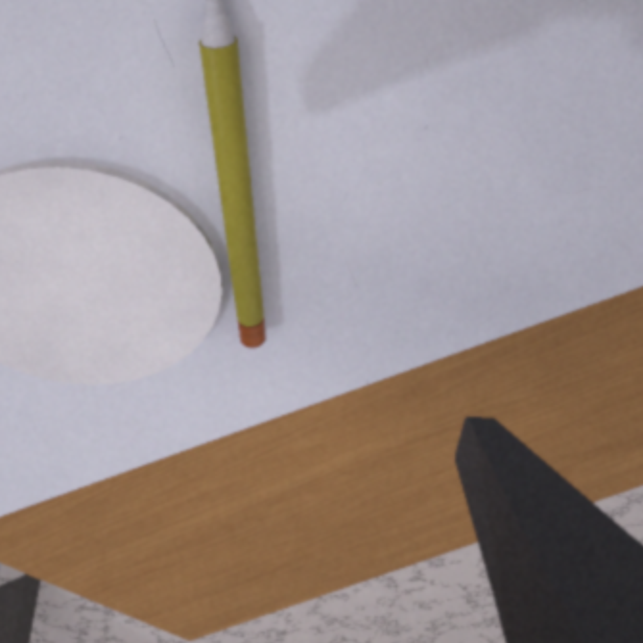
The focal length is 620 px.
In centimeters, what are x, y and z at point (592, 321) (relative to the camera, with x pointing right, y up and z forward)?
(10.8, 0.0, 26.4)

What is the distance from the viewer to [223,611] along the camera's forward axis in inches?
16.65

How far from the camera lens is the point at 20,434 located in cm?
26.3

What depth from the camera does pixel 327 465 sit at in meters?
0.313

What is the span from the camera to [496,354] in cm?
27.1

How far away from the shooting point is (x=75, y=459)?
281mm

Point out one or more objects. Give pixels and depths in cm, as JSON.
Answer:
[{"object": "pen", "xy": [233, 164], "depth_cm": 17.6}]

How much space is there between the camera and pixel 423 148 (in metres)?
0.195

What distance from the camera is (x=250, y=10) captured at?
0.516ft

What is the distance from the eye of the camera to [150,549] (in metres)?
0.351

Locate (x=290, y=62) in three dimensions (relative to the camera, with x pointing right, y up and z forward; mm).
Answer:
(-9, 71, 168)
